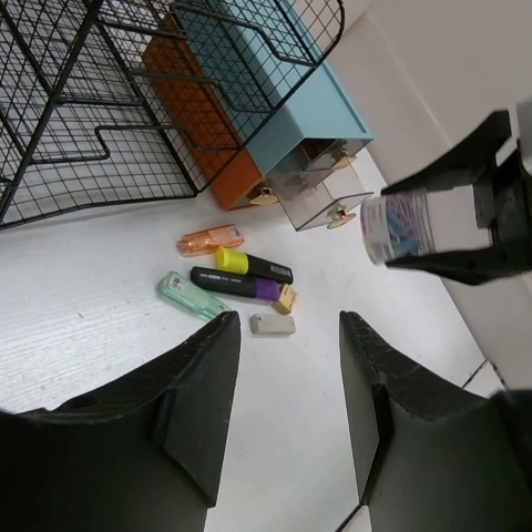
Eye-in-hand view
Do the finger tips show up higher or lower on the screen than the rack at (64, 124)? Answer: lower
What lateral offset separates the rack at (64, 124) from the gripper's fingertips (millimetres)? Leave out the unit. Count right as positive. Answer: -230
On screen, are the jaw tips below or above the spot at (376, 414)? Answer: above
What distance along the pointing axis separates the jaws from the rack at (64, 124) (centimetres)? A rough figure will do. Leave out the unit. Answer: 30
